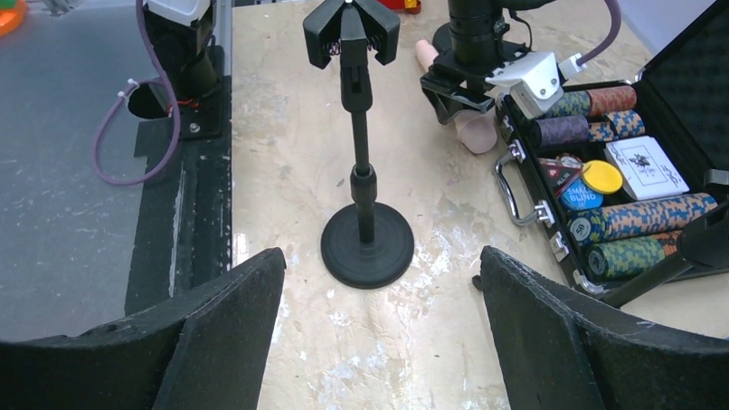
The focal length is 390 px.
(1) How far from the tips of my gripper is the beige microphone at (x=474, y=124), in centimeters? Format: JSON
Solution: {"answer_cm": 42.2}
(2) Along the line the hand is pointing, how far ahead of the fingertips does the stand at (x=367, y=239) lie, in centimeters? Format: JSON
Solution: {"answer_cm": 19.9}
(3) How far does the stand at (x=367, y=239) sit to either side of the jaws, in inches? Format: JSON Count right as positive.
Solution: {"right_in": -0.7}
